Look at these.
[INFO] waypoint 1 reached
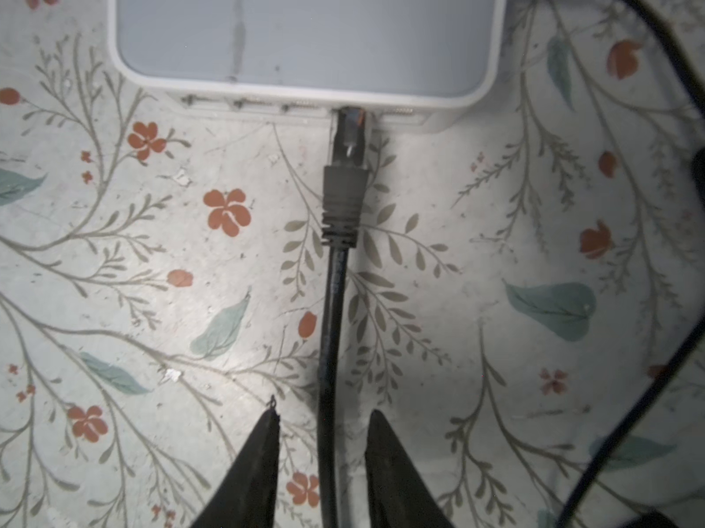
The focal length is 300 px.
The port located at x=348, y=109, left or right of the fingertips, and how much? right 0.8 cm
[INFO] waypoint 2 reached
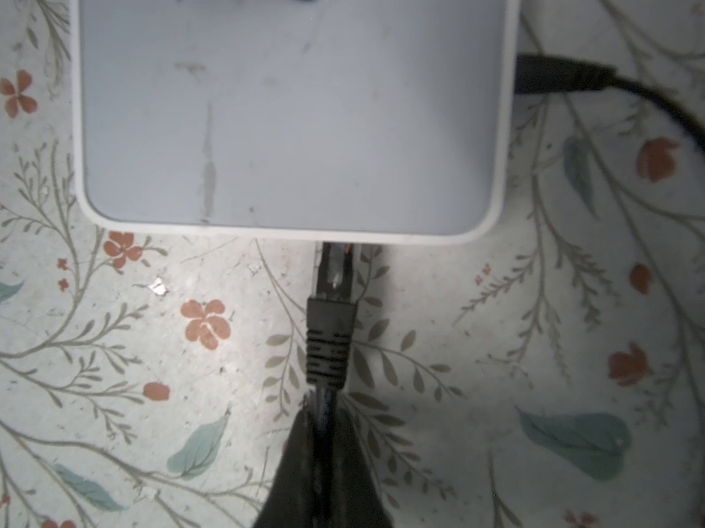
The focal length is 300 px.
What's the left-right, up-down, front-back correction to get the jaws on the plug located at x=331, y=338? right 0.3 cm; up 3.4 cm; forward 0.0 cm
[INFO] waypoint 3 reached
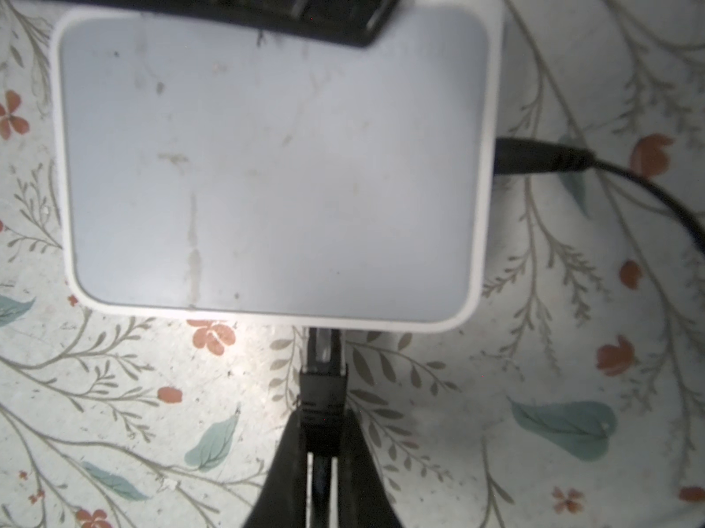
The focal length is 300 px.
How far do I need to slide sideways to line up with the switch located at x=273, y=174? left 1.1 cm
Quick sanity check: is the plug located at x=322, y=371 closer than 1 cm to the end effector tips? no
